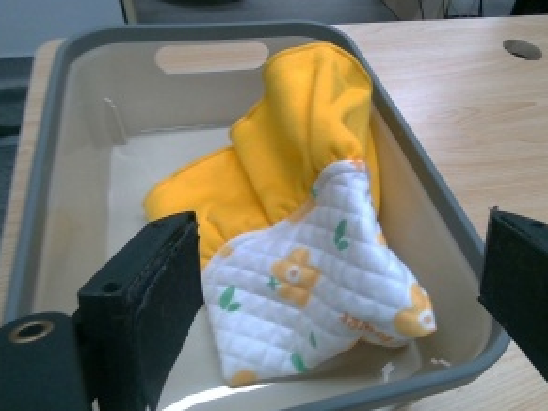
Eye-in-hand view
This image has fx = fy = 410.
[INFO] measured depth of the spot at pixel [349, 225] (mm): 188
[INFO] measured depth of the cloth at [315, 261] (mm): 210
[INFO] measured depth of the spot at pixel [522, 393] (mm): 224
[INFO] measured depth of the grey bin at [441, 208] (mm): 199
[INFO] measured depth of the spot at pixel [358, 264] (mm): 181
